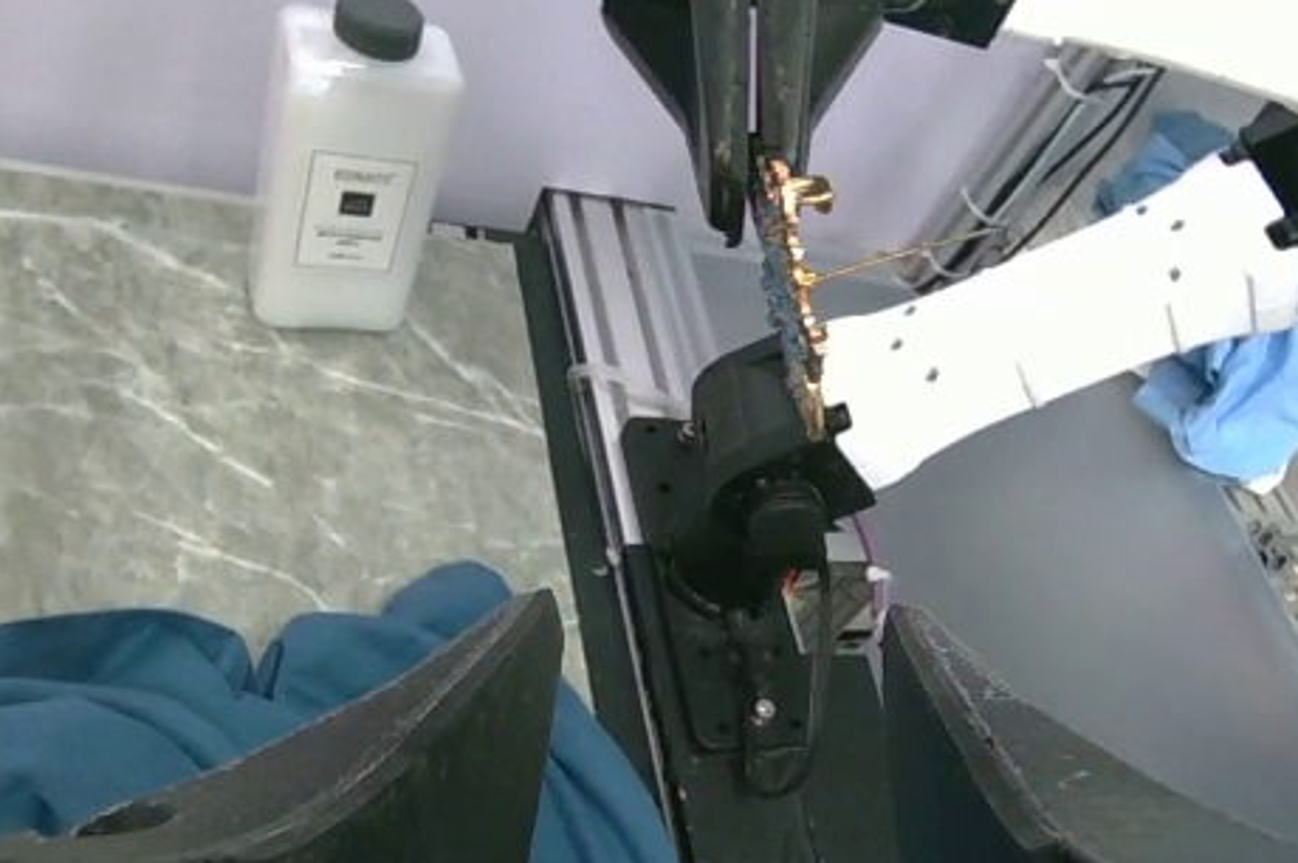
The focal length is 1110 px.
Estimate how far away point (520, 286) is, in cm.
66.2
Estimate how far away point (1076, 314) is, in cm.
43.9
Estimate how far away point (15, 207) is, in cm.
54.1
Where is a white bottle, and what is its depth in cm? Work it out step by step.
Position in the image: (365, 86)
Opposite edges: (265, 148), (441, 171)
Size in the image = sqrt((441 - 265)**2 + (171 - 148)**2) = 177 px
Physical size ~ 7.6 cm
Distance from the camera = focal length * physical size / size in the image = 1110 * 7.6 / 177 = 47.7 cm
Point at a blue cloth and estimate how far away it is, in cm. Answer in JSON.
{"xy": [35, 726], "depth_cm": 31.3}
